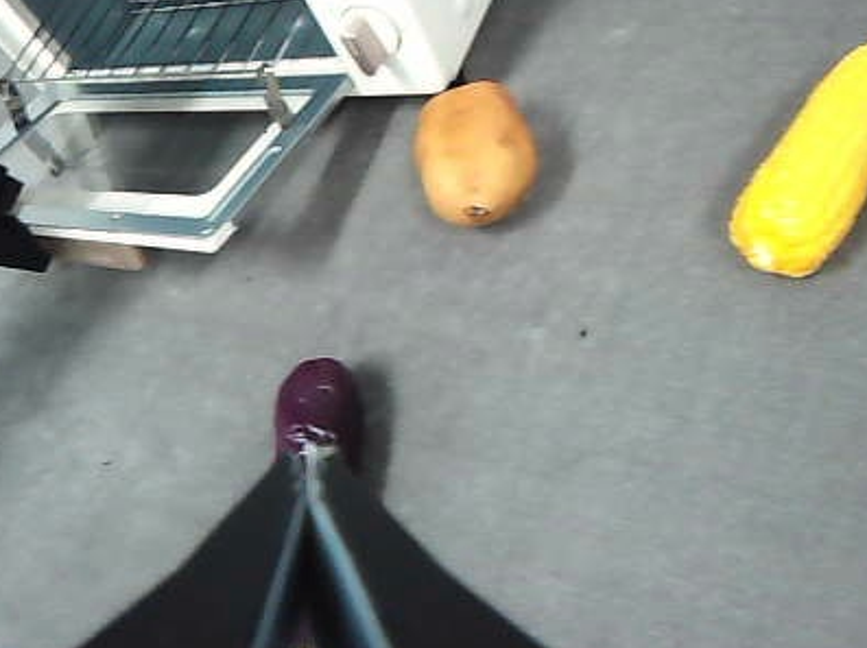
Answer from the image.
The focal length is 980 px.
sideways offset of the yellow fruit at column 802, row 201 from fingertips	right by 207 millimeters
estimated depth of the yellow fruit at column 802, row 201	421 millimeters
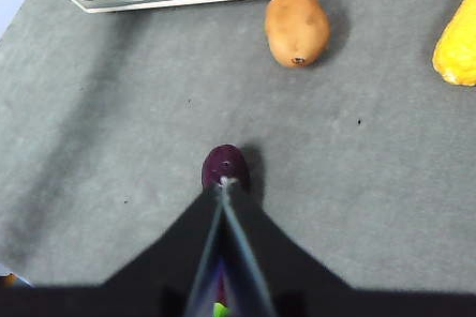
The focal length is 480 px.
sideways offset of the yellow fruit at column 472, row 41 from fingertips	right by 190 millimeters
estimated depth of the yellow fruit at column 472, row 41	376 millimeters
